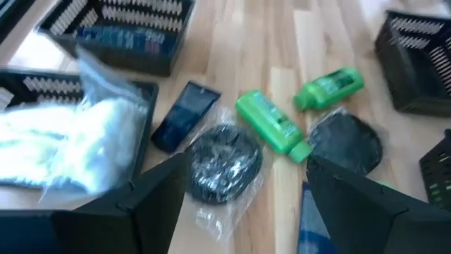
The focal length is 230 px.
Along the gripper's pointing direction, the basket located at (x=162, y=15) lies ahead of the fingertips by 252 millimeters.
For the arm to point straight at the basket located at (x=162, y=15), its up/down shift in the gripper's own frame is 96 millimeters up.
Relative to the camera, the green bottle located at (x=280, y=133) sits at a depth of 243 millimeters.
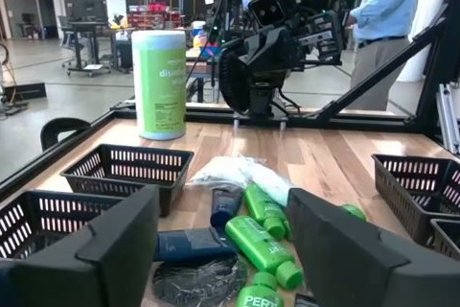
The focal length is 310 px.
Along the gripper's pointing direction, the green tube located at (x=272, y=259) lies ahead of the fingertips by 155 millimeters.
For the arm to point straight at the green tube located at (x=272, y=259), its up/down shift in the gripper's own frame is 148 millimeters down.
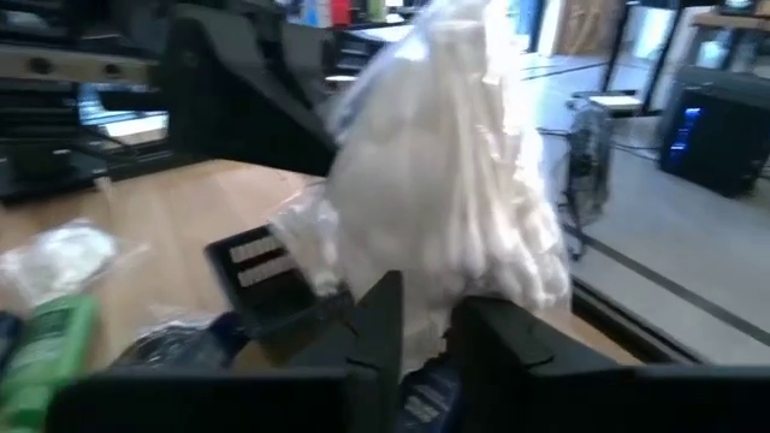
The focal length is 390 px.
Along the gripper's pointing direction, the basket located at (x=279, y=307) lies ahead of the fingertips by 176 millimeters.
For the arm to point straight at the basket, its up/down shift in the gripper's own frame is 125 millimeters down.
